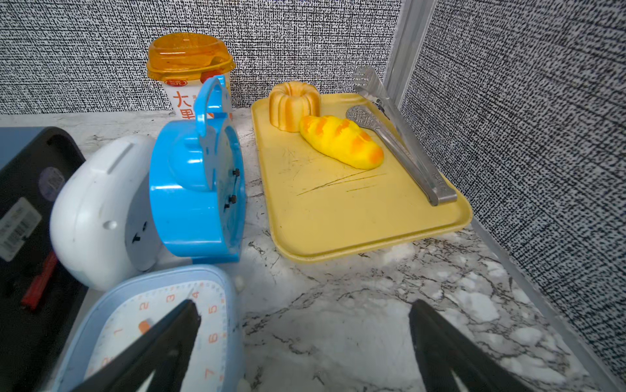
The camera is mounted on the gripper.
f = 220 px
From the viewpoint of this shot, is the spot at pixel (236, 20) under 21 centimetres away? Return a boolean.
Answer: false
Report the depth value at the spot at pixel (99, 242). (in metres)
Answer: 0.128
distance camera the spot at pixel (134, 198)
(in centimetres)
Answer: 14.4
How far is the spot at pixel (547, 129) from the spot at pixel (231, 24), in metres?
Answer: 0.430
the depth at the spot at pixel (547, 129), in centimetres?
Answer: 24.0
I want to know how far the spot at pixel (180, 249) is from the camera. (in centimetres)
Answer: 15.1
